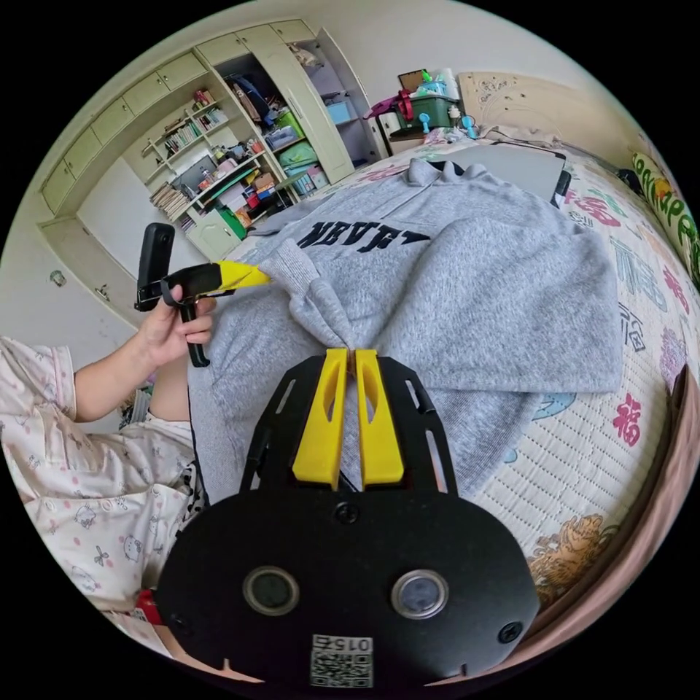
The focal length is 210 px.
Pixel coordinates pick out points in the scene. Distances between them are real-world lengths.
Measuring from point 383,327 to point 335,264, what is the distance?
13.8cm

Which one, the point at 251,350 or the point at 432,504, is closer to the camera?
the point at 432,504

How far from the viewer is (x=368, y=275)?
231 millimetres

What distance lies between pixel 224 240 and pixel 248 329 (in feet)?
7.113

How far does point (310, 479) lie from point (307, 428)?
20mm

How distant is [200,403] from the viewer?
24.4 centimetres

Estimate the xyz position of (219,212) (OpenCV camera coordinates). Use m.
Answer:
(-1.351, -1.505, 1.624)

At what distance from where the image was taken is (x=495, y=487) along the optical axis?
0.107 m

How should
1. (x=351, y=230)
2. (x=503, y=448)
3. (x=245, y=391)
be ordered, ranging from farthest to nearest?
(x=351, y=230) → (x=245, y=391) → (x=503, y=448)

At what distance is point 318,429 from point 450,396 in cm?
11.5

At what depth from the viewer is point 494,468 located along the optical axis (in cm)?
11.2

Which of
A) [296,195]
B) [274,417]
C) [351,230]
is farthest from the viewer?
[296,195]

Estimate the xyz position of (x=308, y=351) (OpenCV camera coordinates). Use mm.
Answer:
(-40, -4, 212)

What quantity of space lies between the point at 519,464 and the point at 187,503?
447 millimetres

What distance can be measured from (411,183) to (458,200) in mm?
158

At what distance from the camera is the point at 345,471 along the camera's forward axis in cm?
14.1

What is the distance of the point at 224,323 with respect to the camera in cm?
31.5

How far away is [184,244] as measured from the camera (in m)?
1.831

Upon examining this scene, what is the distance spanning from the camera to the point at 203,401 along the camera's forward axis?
24.3 centimetres

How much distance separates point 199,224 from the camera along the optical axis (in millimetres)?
1461

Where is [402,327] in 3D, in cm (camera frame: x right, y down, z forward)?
(4.5, -2.3, 16.5)

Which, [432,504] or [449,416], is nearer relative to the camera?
[432,504]
